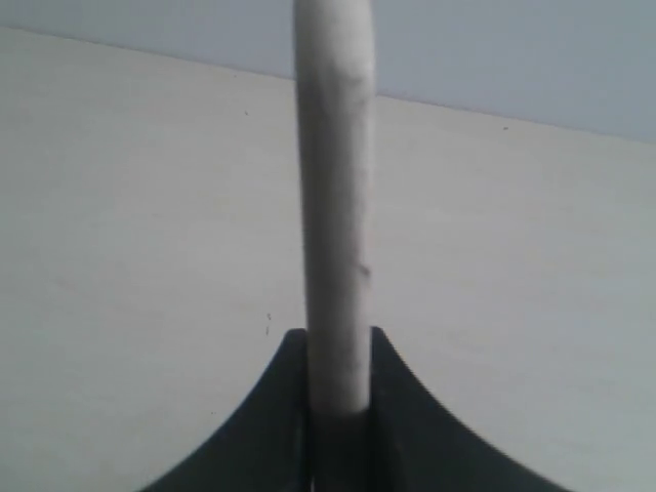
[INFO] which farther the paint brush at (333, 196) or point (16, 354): point (16, 354)
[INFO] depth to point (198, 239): 31cm
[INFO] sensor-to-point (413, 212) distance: 36cm
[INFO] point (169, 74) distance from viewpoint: 45cm
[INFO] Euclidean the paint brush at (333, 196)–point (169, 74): 43cm
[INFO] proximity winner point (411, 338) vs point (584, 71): point (411, 338)
